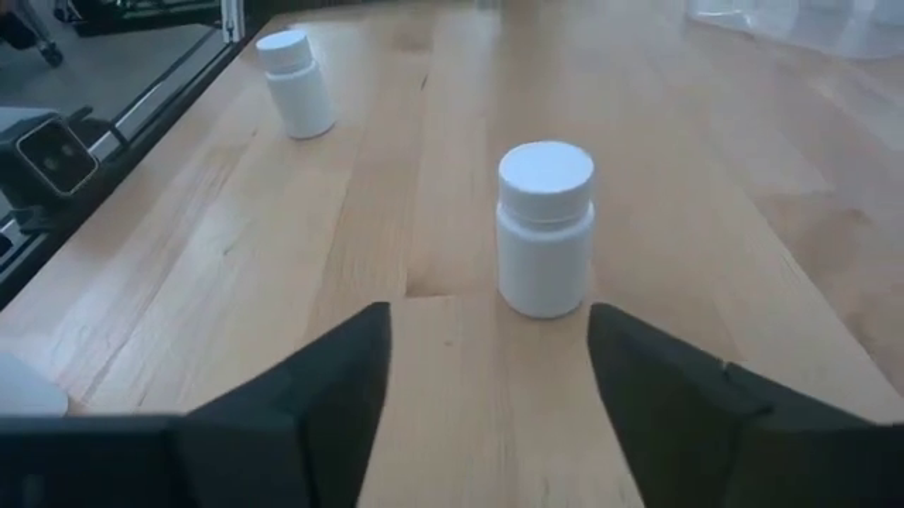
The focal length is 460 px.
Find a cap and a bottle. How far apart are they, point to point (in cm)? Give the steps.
Cap: pixel (544, 167), depth ~ 17.8 cm
Bottle: pixel (544, 209), depth ~ 17.3 cm
Offset across the image ~ 1.7 cm
Depth offset = 17.8 - 17.3 = 0.5 cm
Total distance = sqrt(offset across the image**2 + depth offset**2) = sqrt(1.7**2 + 0.5**2) = 1.8 cm
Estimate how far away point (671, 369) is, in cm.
7.5
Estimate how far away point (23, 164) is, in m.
0.29
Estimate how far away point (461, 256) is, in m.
0.25
